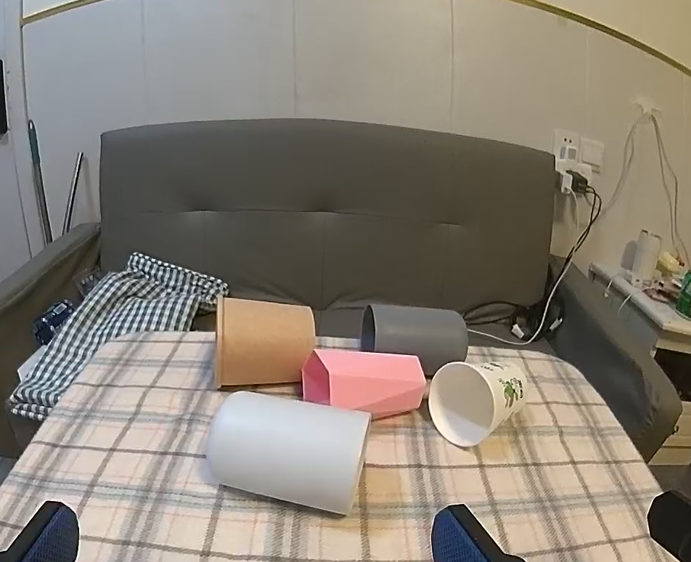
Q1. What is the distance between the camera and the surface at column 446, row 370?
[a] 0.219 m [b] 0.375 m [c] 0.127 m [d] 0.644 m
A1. [b]

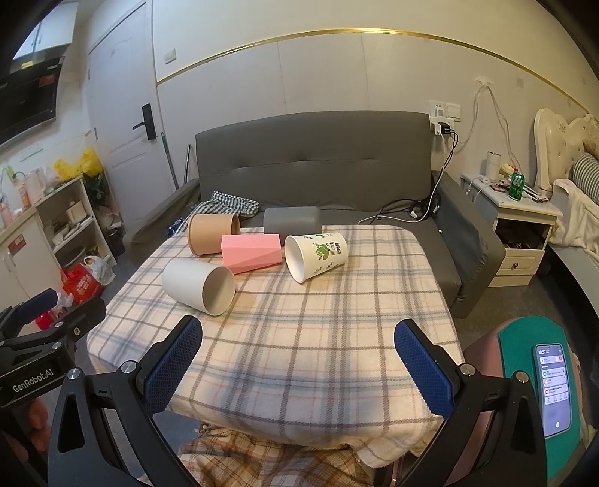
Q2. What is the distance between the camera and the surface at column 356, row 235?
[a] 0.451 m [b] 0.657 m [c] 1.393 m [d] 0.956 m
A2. [a]

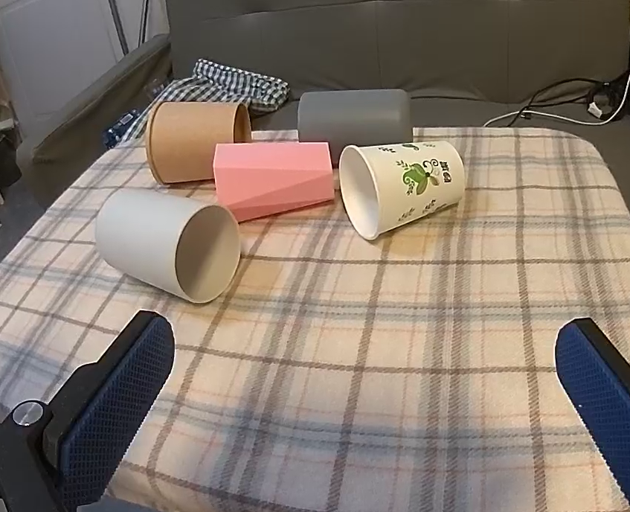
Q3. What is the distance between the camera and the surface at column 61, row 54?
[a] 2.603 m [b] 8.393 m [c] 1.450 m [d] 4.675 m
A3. [c]

